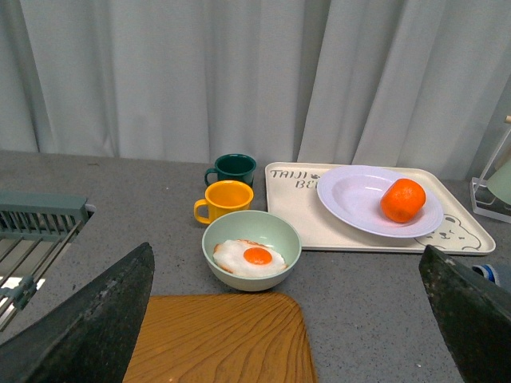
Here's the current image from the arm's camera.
Tell me the width of the orange at (403,199) in the real world. In cm, please. Somewhere near 6.2 centimetres.
Depth to the plate at (352,189), please. In cm, please. That's 66.4 centimetres.
Depth to the orange at (403,199), please. In cm, please. About 53.6 centimetres from the camera.
